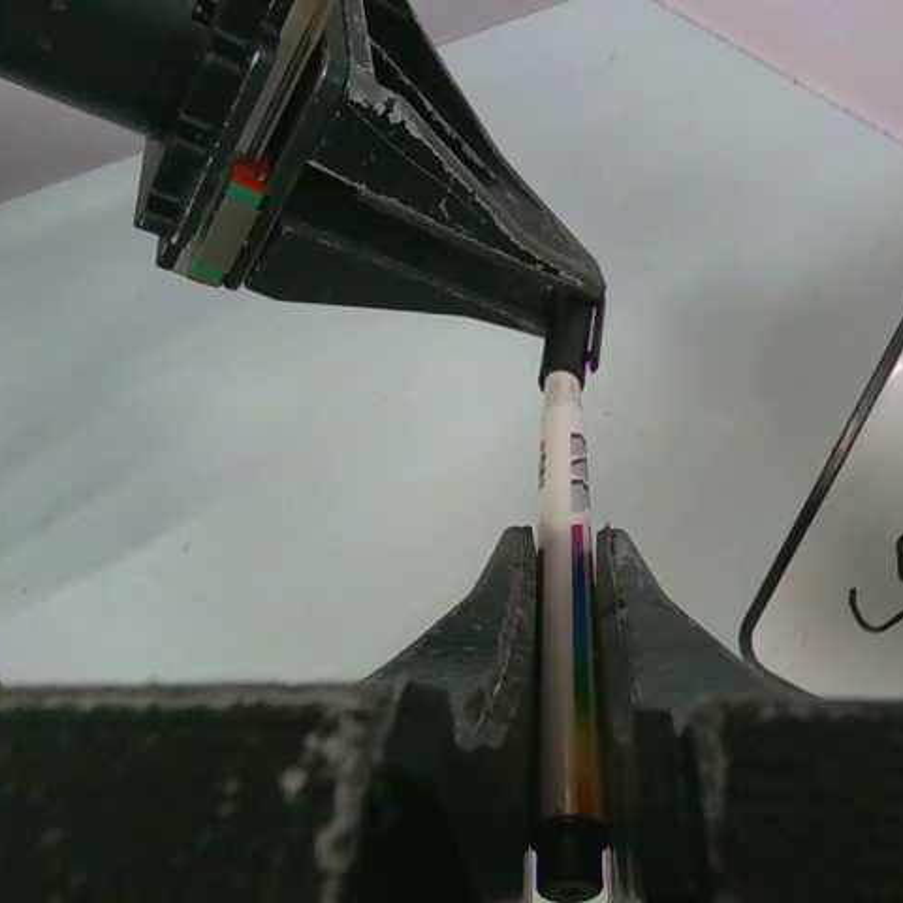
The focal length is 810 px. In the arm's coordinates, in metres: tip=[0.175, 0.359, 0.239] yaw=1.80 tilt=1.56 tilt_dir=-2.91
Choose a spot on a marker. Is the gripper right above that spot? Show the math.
Marker: pixel (570, 828)
Spot straight below the gripper: (571, 547)
Error right in the picture ≈ -0.003 m
Error up in the picture ≈ -0.056 m
Picture right, in the arm's axes = (cos(yaw), sin(yaw)) = (cos(1.80), sin(1.80)) = (-0.227, 0.974)
Picture up, in the arm's axes = (-sin(yaw), cos(yaw)) = (-0.974, -0.227)
Move = error right × picture right + error up × picture up = -0.003 × (-0.227, 0.974) + (-0.056) × (-0.974, -0.227) = (0.055, 0.010) m
Goal = tip + move = (0.175, 0.359) + (0.055, 0.010) = (0.230, 0.369) m
Distance to move = √(0.055² + 0.010²) = 0.056 m
Lined up (within 0.02 m)? 0.056 ≥ 0.02, so no
